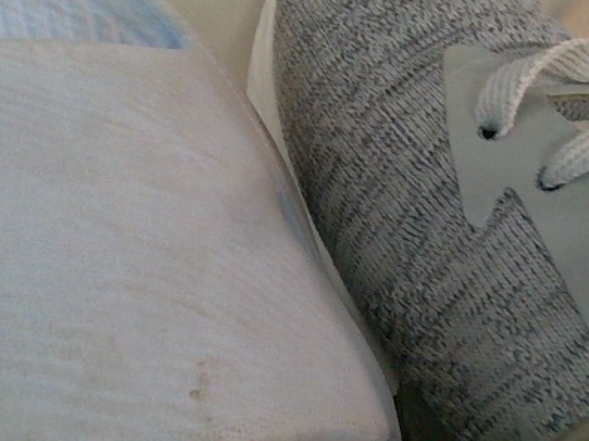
**Question:** Can you tell me which is farther away, the white sole seen at [46, 276] or pixel [157, 113]? Answer in a sentence.
**Answer:** Pixel [157, 113] is more distant.

**Question:** Could you estimate how far pixel [473, 55] is from the camera, in millimetres? Roughly is fine. Tell me briefly.
**Answer:** Estimated at 106 millimetres.

**Question:** Not the pixel distance, the real one: how far is the white sole seen at [46, 276] from pixel [169, 81], in millimetres? Roughly is fine. Tell me briefly.
**Answer:** ~40 millimetres

**Question:** What's the difference between how far pixel [169, 81] is and how far pixel [93, 341] is from the camera, in millimetres? Roughly is fine. Answer in a sentence.
**Answer:** It's 32 millimetres deeper.

**Question:** What distance separates pixel [570, 136] from the camera, in millimetres? Roughly is fine. Answer in a sentence.
**Answer:** The camera is 83 millimetres from pixel [570, 136].

